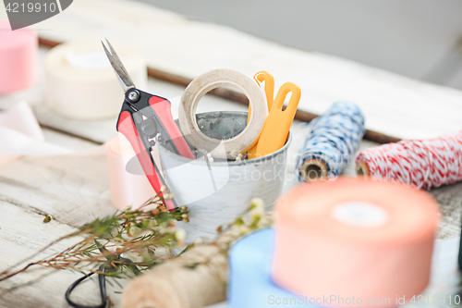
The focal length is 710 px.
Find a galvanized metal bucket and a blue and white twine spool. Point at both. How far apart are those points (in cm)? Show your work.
Galvanized metal bucket: pixel (222, 178), depth ≈ 61.4 cm
Blue and white twine spool: pixel (331, 142), depth ≈ 81.7 cm
Offset in the image plane ≈ 12.8 cm
Depth offset = 81.7 − 61.4 = 20.3 cm
Total distance = √(offset in the image plane² + depth offset²) = √(12.8² + 20.3²) = 24.0 cm
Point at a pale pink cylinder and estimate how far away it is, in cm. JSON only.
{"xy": [125, 178], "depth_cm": 74.6}
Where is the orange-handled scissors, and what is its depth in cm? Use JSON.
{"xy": [276, 117], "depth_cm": 66.2}
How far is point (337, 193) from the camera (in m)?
0.498
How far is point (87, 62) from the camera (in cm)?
102.4
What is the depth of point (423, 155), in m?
0.783
